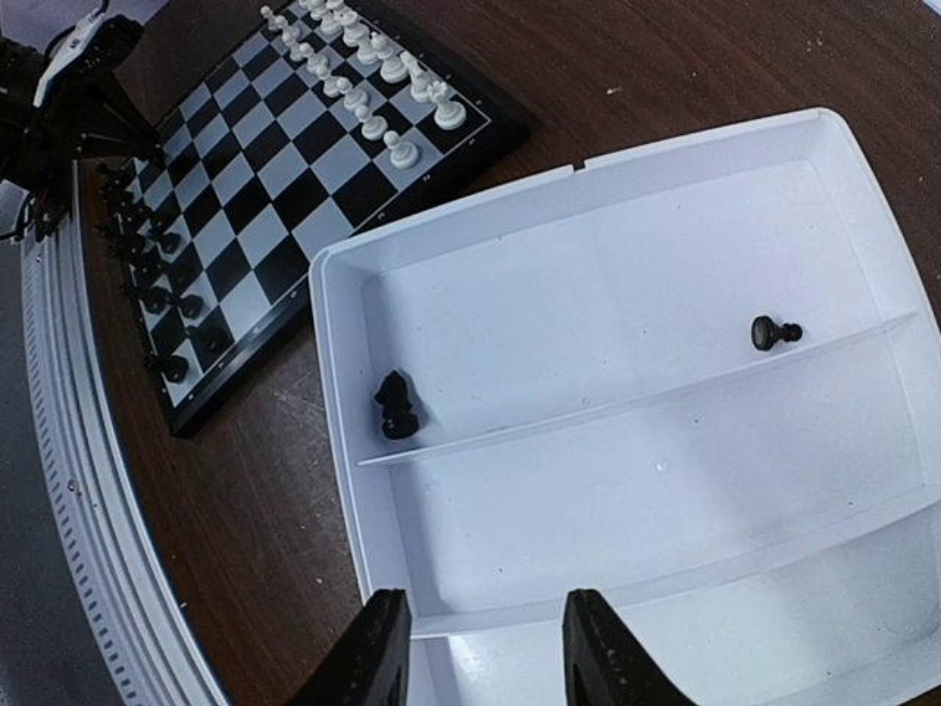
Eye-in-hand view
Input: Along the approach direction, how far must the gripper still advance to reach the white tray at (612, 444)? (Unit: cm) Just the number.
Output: 11.7
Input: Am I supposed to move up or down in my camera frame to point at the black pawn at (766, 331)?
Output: up
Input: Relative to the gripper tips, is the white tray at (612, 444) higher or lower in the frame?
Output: higher
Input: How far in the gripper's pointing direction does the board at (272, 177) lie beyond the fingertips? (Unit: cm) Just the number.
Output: 24.5
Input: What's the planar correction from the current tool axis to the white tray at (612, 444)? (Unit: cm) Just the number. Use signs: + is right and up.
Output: (5.8, -3.8)
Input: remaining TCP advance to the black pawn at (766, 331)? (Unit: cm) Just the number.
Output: 11.9
